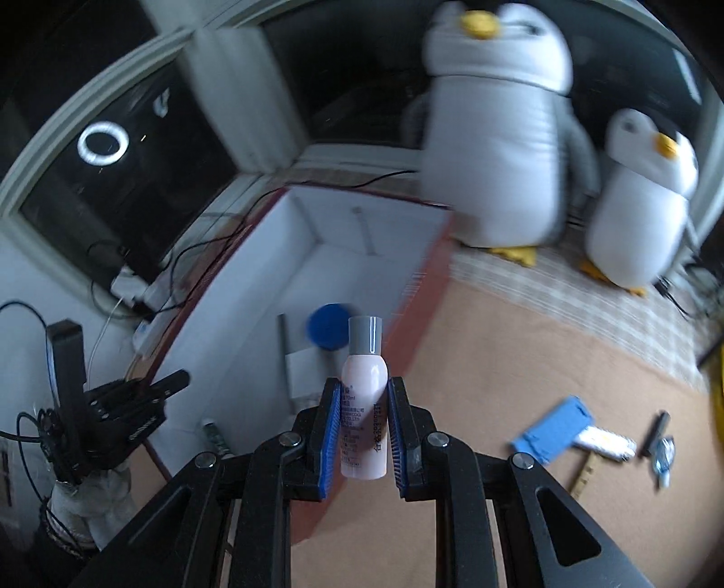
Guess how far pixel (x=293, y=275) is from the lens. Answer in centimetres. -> Approx. 34.6 cm
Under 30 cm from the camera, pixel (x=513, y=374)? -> Yes
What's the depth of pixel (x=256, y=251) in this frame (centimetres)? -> Approx. 28.1 cm
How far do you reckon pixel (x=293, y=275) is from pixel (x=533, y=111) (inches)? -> Approx. 12.7 in
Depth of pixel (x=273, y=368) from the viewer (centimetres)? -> Approx. 29.1 cm
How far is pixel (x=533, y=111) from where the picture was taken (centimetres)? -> Approx. 15.2 cm
